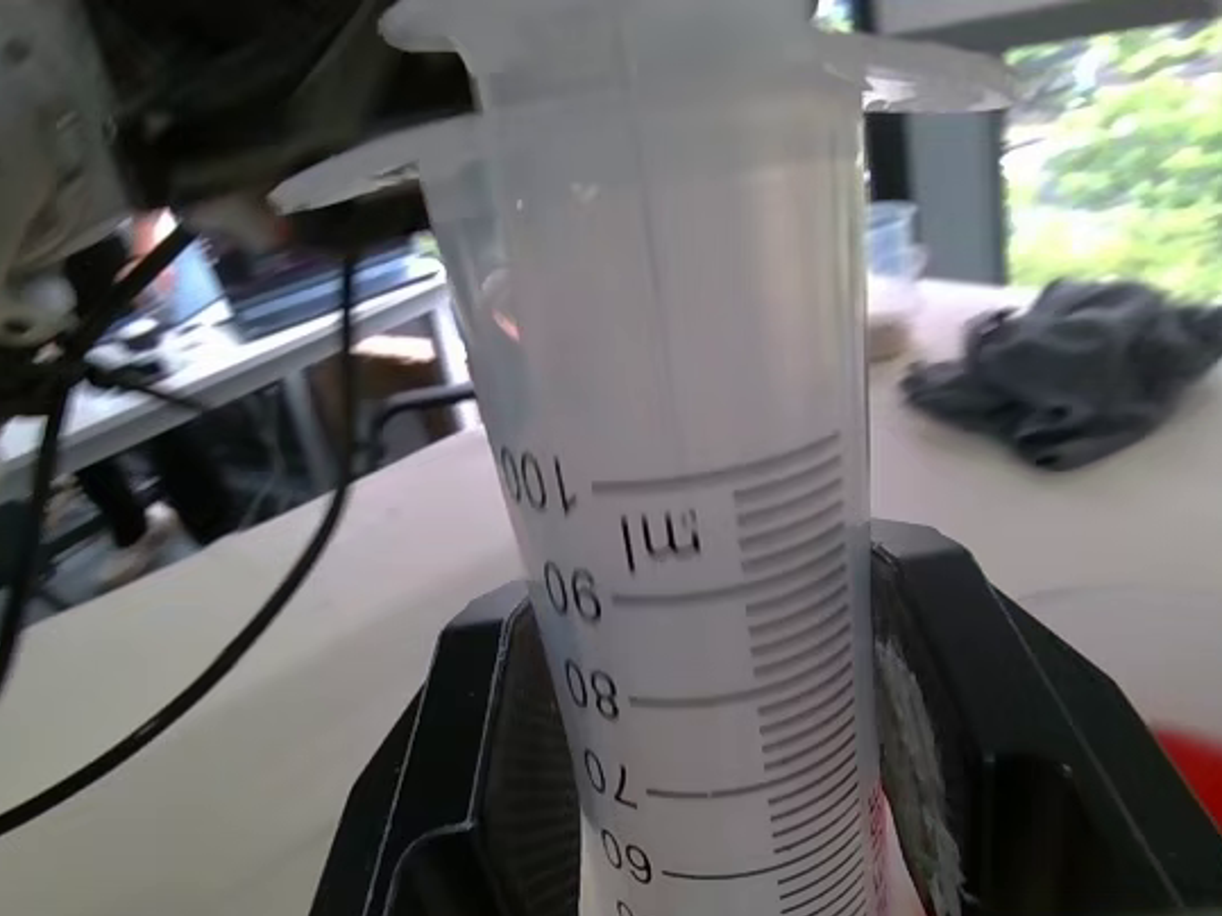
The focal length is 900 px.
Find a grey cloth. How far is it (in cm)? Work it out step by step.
Location: (1073, 379)
Edges: (963, 427), (1206, 306)
Size in the image = √((1206 − 963)² + (427 − 306)²) = 271 px
Actual size ≈ 14.8 cm
Depth = focal length × actual size / size in the image = 900 × 14.8 / 271 = 49.2 cm
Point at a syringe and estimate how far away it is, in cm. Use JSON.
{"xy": [645, 209], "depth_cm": 6.3}
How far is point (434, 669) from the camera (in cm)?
7.5
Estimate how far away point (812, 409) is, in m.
0.070
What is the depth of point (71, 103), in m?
0.180
